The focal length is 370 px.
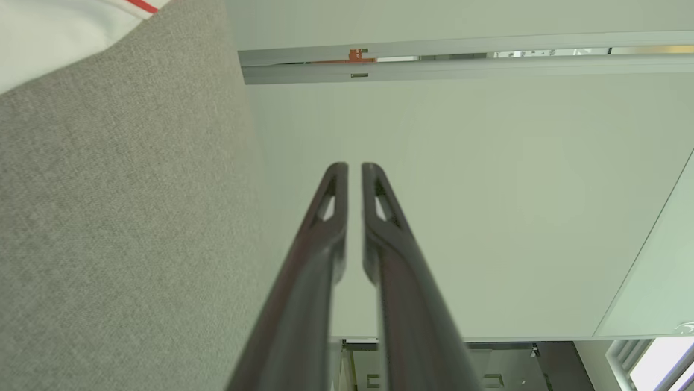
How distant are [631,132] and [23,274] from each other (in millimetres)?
961

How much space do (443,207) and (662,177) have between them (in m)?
0.496

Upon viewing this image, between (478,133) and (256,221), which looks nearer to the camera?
(256,221)

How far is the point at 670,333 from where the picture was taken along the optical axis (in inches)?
44.89

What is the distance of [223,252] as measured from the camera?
324 mm

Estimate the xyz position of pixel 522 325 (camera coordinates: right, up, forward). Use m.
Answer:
(0.552, -0.405, 1.183)

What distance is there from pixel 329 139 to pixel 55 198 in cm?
66.0

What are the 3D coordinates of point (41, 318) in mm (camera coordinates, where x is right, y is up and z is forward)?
(-130, -53, 155)

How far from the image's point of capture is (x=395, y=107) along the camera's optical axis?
74.0cm

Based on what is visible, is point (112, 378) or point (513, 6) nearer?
point (112, 378)

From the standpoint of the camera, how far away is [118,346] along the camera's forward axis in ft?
0.660

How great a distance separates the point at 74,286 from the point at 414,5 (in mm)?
634

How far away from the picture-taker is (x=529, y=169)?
81.7 centimetres

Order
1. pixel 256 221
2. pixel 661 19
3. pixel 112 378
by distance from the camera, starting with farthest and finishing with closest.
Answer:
1. pixel 661 19
2. pixel 256 221
3. pixel 112 378

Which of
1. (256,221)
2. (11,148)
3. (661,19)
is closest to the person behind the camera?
(11,148)

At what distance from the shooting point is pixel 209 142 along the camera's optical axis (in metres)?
0.294

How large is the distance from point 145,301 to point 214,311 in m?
0.095

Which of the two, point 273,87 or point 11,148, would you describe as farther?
point 273,87

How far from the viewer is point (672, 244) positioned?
926 millimetres

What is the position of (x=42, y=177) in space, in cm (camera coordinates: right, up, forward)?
(-12.9, 0.7, 14.9)

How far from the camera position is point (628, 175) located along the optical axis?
0.815m

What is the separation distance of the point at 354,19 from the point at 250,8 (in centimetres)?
19.3

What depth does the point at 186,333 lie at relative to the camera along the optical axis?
0.267m
